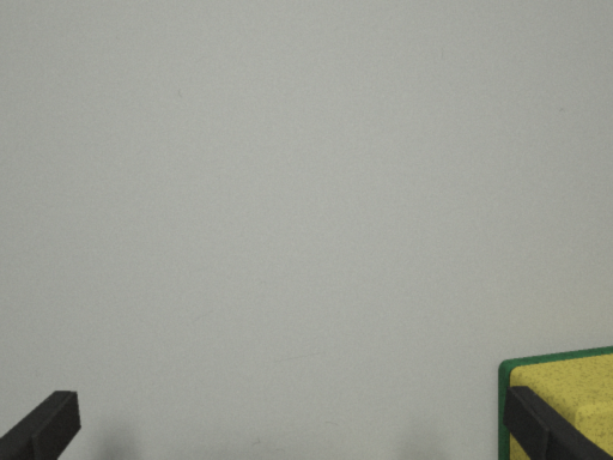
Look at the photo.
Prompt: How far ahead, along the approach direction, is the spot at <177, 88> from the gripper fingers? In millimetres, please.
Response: 52 mm

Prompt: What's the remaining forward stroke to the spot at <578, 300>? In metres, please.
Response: 0.069 m

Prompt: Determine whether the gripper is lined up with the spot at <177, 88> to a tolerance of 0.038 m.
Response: no

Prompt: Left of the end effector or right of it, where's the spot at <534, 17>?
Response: right

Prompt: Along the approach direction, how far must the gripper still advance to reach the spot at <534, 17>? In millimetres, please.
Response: 78 mm

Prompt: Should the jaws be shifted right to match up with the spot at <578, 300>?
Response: yes

